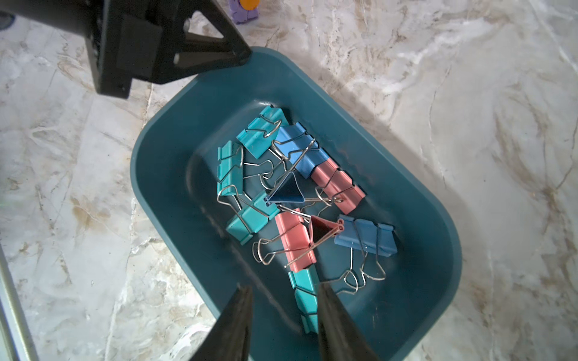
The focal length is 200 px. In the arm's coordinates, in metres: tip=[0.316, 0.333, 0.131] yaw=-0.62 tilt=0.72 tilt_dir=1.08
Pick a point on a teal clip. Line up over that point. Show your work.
Teal clip: pixel (304, 294)
Spot straight below the gripper: (296, 264)
Offset right in the image ~ 0.007 m
Offset up in the image ~ -0.024 m
Image right, in the arm's axes = (cos(yaw), sin(yaw)) = (cos(-0.62), sin(-0.62)) = (0.814, -0.581)
Image up, in the arm's axes = (-sin(yaw), cos(yaw)) = (0.581, 0.814)
Move = offset right * image right + offset up * image up = 0.007 * (0.814, -0.581) + (-0.024) * (0.581, 0.814) = (-0.008, -0.024) m
New position = tip + move = (0.316, 0.333) + (-0.008, -0.024) = (0.308, 0.309) m
Length of the move = sqrt((-0.008)**2 + (-0.024)**2) = 0.025 m
Lined up already (within 0.02 m)? 0.025 >= 0.02, so no
